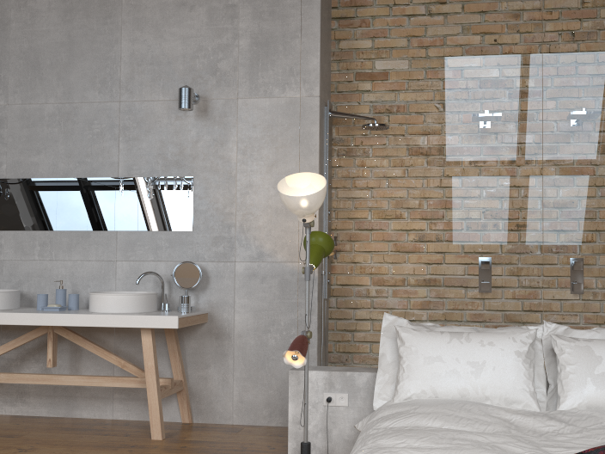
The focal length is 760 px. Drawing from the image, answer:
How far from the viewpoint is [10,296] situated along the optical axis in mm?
5266

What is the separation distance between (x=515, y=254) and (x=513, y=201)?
0.98ft

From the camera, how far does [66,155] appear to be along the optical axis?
219 inches

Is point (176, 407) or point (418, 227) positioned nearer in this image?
point (418, 227)

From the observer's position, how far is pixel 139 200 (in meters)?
5.42

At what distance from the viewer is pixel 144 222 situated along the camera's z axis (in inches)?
213

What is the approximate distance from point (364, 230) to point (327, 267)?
1.01 feet

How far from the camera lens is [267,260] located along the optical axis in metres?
5.21

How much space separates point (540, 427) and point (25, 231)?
154 inches

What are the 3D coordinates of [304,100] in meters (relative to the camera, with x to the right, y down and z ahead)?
(0.01, -0.76, 4.56)

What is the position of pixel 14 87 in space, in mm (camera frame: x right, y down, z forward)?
(-2094, -1016, 5674)

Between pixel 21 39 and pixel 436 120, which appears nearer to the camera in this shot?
pixel 436 120

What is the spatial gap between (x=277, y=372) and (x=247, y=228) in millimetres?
1001

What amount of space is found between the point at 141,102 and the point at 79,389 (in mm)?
2067

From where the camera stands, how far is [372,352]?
440 cm

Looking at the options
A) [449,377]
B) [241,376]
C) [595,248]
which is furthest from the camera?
[241,376]

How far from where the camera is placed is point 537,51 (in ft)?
14.1

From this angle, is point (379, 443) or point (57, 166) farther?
point (57, 166)

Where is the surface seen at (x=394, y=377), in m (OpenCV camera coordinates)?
(0.48, 0.78, 3.92)

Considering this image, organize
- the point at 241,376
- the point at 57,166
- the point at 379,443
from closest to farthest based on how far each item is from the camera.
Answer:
the point at 379,443 → the point at 241,376 → the point at 57,166

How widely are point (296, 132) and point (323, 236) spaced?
118cm

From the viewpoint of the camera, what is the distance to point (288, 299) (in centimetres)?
516

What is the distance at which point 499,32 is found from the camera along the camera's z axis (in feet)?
14.2
